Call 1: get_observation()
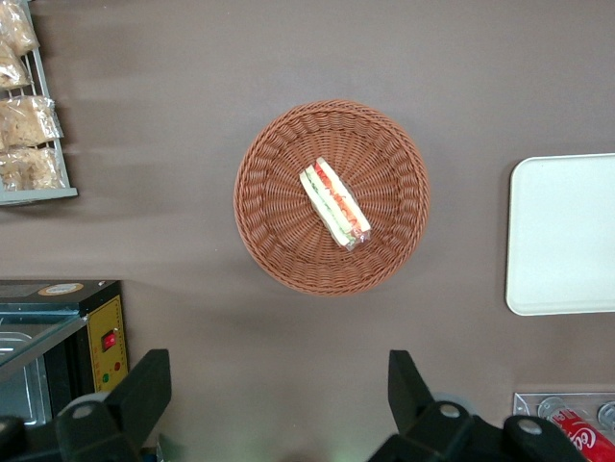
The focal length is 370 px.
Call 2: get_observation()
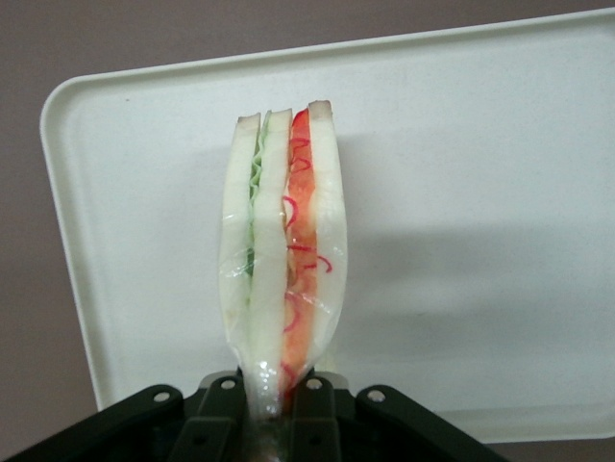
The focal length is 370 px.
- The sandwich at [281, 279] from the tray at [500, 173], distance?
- ~7.0 inches
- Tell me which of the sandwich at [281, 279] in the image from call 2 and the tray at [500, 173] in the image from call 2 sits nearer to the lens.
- the sandwich
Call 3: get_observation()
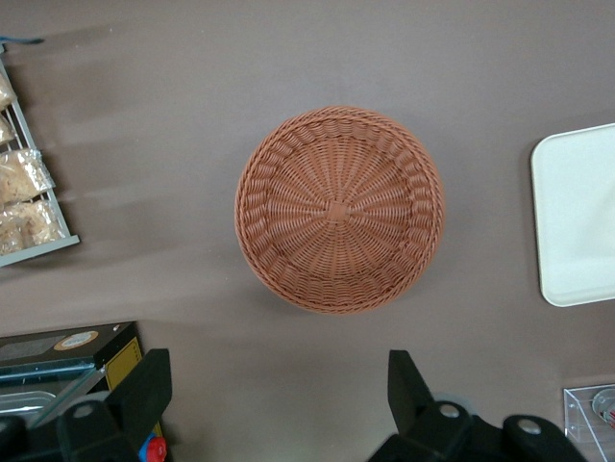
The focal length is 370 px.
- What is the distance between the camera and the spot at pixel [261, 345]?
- ~24.8 inches
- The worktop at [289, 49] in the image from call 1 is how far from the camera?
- ~22.7 inches
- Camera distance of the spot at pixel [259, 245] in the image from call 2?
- ~5.2 inches
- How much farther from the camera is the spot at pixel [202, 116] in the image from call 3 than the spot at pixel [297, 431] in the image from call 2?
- 18.5 inches
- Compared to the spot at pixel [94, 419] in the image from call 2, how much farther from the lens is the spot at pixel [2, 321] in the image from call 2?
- ~7.0 inches
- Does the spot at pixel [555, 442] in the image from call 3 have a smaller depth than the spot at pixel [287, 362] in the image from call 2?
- yes
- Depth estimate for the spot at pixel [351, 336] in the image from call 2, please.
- ~10.2 inches
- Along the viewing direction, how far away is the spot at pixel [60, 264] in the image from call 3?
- ~24.3 inches
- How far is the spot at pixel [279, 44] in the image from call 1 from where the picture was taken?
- ~22.6 inches
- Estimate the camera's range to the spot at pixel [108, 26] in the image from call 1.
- ~22.6 inches
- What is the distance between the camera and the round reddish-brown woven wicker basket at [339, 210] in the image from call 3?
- ~22.3 inches
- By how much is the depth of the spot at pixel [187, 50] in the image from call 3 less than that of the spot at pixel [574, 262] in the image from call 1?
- 3.2 inches
